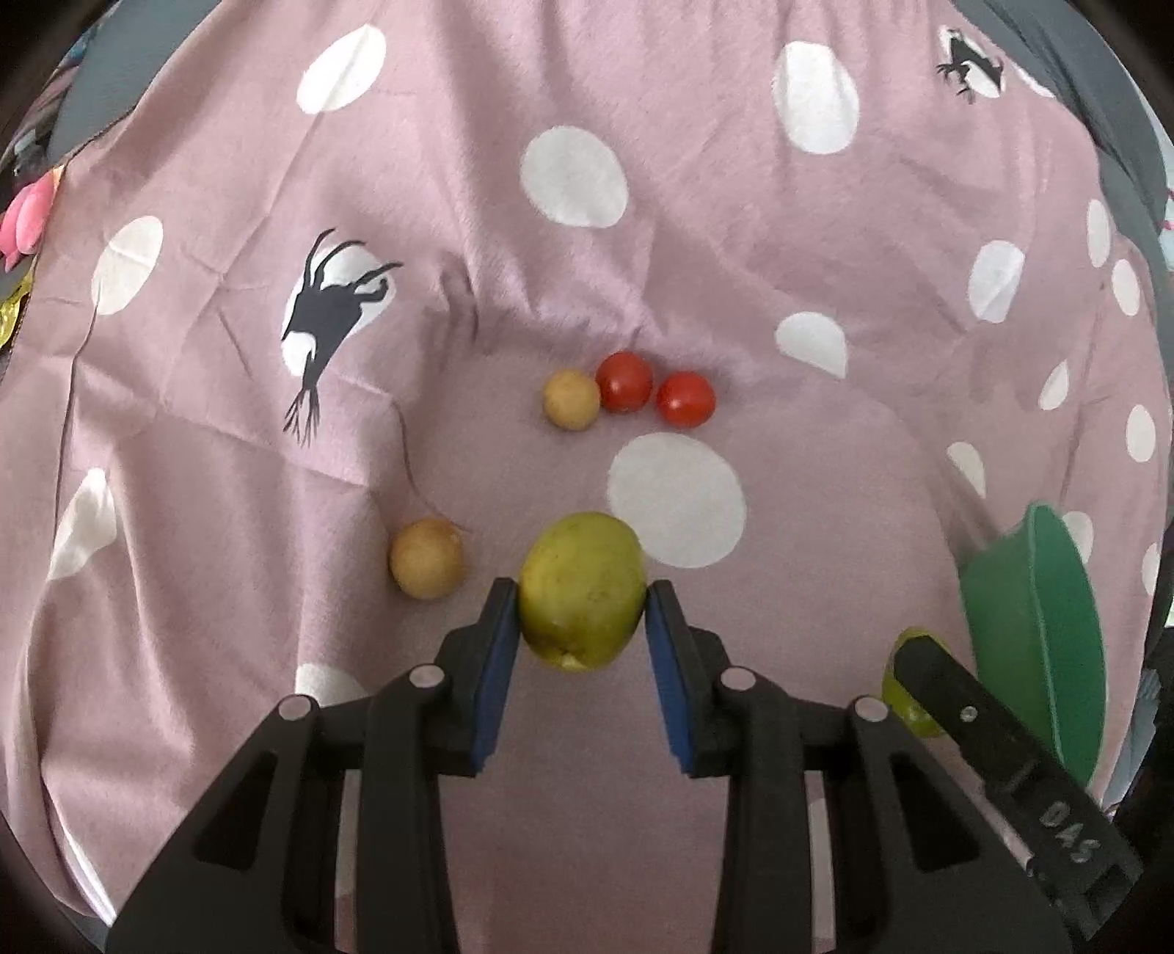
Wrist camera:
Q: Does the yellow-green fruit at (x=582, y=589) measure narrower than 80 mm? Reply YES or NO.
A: YES
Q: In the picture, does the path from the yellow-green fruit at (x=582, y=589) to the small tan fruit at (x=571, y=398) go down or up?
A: up
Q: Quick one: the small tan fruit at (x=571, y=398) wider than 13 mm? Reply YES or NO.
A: YES
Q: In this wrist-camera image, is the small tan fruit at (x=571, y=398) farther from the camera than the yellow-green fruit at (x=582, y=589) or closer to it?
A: farther
